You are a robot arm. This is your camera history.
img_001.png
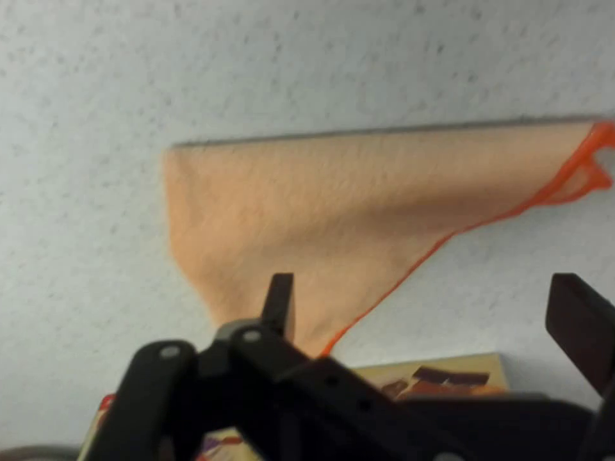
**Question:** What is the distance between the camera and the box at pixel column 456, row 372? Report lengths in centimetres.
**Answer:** 29.4 centimetres

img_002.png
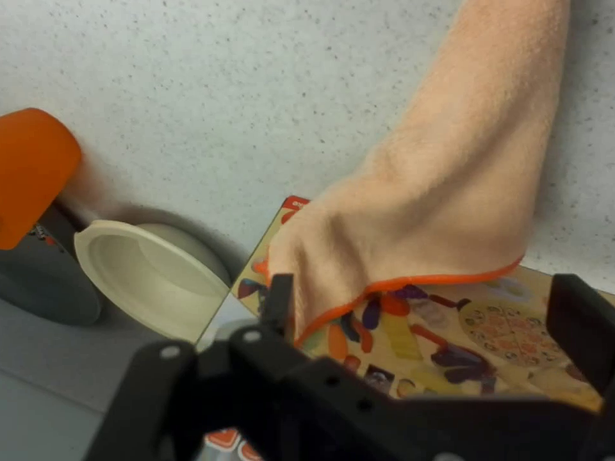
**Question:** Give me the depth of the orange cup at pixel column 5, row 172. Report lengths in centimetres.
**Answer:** 29.6 centimetres

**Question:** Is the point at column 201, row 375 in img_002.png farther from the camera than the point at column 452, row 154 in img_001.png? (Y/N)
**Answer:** N

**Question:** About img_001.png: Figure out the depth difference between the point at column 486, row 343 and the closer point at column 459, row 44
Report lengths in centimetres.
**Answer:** 11.6 centimetres

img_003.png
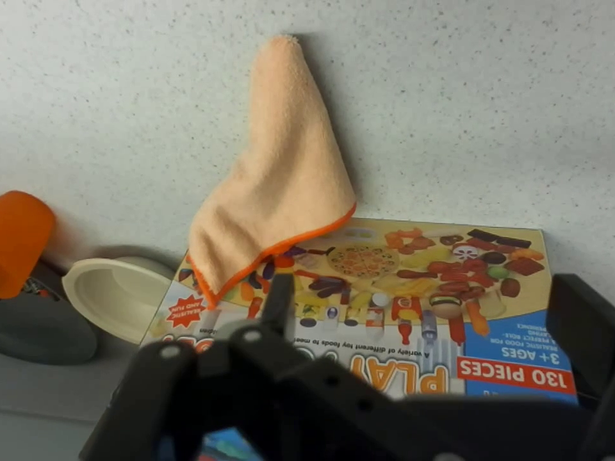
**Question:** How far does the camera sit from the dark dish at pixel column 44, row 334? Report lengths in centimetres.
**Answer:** 62.7 centimetres

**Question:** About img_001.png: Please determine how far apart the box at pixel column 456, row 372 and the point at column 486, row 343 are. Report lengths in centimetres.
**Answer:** 2.6 centimetres

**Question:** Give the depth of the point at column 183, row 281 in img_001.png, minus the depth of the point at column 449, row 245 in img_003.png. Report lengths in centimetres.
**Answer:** -8.4 centimetres

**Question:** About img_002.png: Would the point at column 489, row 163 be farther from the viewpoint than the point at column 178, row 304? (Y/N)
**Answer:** N

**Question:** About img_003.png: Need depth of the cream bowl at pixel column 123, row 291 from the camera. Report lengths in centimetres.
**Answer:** 53.6 centimetres

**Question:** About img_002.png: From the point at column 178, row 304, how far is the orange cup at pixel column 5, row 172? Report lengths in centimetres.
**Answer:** 19.1 centimetres

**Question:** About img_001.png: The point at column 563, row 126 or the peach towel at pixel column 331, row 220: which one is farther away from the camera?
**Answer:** the peach towel at pixel column 331, row 220

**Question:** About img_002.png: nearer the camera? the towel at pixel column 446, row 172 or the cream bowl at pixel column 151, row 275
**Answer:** the towel

